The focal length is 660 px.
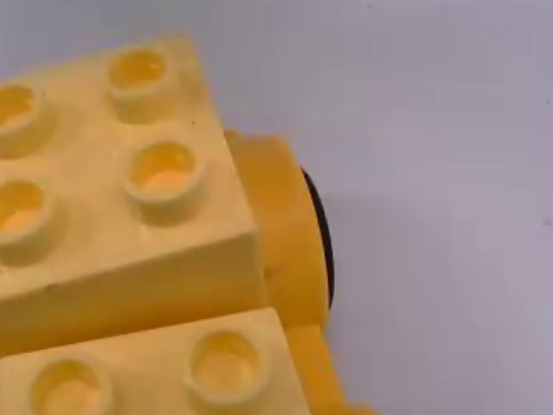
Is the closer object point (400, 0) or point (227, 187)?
point (227, 187)

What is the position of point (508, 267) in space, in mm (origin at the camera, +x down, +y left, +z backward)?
(11, -42, -128)

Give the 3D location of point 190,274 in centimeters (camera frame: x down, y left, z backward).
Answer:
(0.8, 1.0, -7.3)

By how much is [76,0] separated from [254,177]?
4.21 inches

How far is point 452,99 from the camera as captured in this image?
0.156 meters

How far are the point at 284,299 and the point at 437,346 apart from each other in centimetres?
3.8

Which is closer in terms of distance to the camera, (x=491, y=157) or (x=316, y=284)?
(x=316, y=284)

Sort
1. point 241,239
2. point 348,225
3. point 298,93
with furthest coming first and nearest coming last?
point 298,93 > point 348,225 > point 241,239

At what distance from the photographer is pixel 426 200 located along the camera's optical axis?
0.137 metres

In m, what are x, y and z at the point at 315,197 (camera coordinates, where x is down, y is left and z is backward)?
(-0.001, -0.006, -0.104)

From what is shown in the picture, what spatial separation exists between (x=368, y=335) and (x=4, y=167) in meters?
0.068

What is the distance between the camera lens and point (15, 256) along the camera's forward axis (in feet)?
0.232

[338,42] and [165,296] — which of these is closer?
[165,296]

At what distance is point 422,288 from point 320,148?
0.038m

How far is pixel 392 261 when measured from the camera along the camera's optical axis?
0.127m

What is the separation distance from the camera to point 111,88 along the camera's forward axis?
0.268 ft

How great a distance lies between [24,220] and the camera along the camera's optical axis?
0.250ft

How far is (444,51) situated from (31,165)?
11.7 cm

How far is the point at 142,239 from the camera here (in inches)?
2.84

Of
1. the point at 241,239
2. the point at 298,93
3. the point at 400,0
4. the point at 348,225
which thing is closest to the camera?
the point at 241,239

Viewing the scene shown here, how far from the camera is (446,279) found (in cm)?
12.5

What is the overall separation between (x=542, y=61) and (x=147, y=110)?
4.61 inches

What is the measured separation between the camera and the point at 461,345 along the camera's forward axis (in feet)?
0.383
